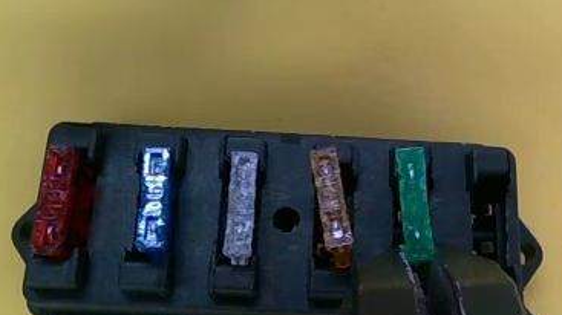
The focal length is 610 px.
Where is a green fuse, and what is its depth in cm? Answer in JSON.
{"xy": [411, 158], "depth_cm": 11.2}
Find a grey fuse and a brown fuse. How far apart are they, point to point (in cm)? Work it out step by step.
Grey fuse: at (239, 222), depth ≈ 10.9 cm
Brown fuse: at (325, 162), depth ≈ 11.2 cm
Difference across the image ≈ 1.9 cm
Depth difference = 11.2 − 10.9 = 0.3 cm
Total distance = √(difference across the image² + depth difference²) = √(1.9² + 0.3²) = 1.9 cm
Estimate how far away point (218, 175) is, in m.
0.12
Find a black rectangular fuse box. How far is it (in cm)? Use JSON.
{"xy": [117, 306], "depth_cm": 10.8}
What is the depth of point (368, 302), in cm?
7.5
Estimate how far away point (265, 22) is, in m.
0.15
